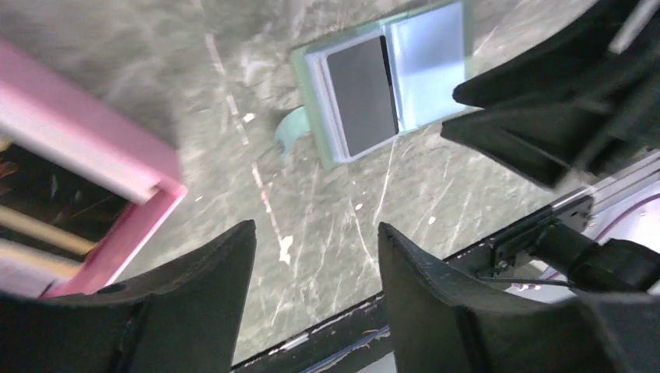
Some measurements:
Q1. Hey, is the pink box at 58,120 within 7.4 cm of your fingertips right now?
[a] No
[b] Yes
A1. [a]

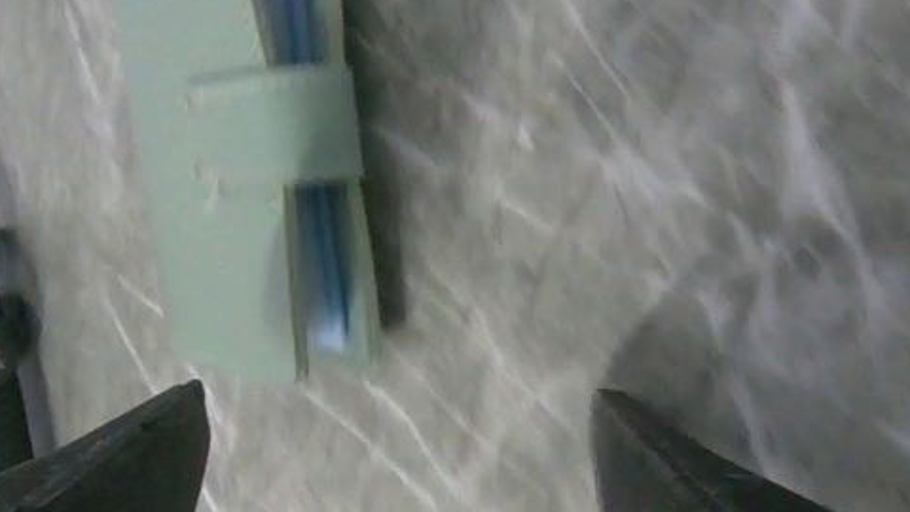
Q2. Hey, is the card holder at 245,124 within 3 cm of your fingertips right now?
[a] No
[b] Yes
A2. [a]

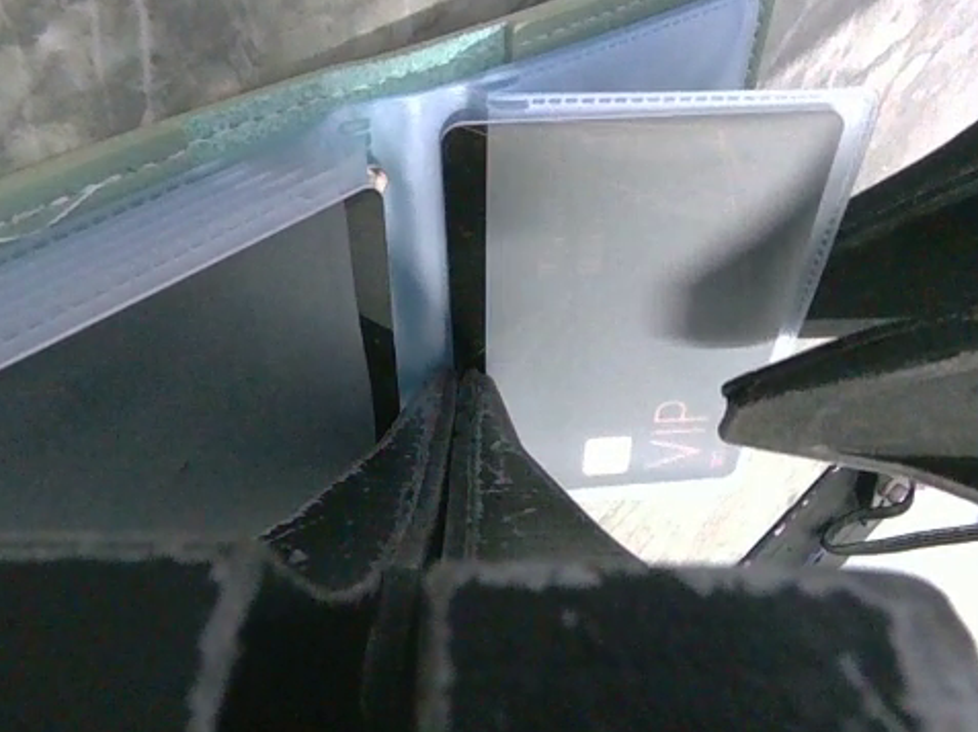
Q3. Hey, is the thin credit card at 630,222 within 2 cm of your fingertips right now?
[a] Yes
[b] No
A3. [b]

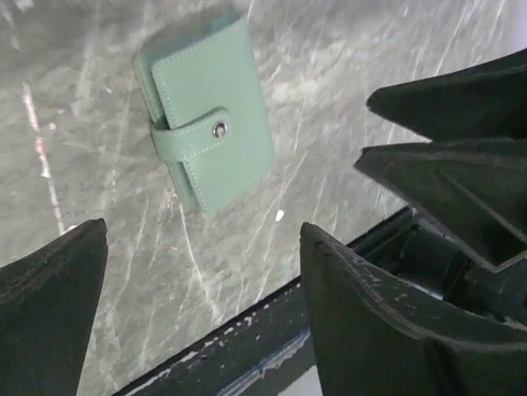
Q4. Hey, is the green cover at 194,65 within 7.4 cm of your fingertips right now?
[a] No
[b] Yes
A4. [a]

